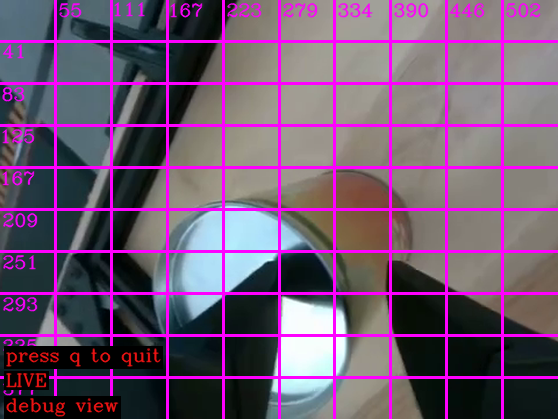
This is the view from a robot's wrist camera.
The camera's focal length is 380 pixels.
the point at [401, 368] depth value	0.207 meters.
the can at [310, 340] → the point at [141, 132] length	0.199 meters.
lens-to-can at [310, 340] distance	0.111 meters.
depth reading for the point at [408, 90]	0.183 meters.
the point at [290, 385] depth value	0.117 meters.
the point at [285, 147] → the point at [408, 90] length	0.075 meters.
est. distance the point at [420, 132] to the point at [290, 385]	0.133 meters.
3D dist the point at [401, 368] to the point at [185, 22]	0.239 meters.
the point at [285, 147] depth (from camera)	0.221 meters.
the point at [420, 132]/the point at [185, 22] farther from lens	The point at [185, 22].
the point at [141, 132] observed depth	0.256 meters.
